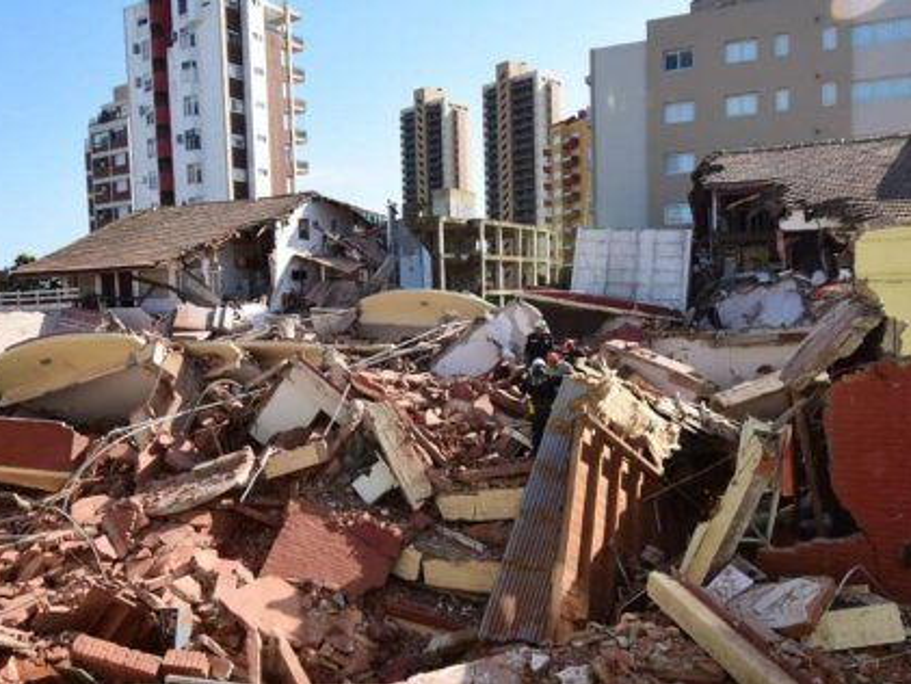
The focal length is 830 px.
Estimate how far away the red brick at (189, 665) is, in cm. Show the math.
Endpoints: (161, 663), (210, 666)
Physical span ≈ 36.7 cm
Span in pixels = √((210 - 161)² + (666 - 663)²) = 49 px
Depth = focal length × physical span / span in pixels = 830 × 36.7 / 49 = 621.7 cm
